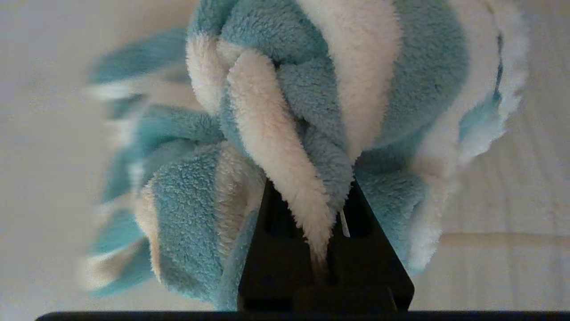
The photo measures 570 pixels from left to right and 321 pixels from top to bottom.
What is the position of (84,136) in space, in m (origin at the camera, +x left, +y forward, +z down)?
(0.166, 0.233, -0.021)

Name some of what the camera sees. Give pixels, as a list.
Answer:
- striped terry [311, 112]

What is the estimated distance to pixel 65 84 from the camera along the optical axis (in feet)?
0.788

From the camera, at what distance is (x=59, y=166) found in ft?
0.777

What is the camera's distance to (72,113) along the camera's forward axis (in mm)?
237

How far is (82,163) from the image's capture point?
0.233m

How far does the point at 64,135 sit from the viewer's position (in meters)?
0.238

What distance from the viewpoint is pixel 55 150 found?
0.238 m

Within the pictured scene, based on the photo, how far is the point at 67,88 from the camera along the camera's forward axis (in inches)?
9.43

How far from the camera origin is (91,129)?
231mm
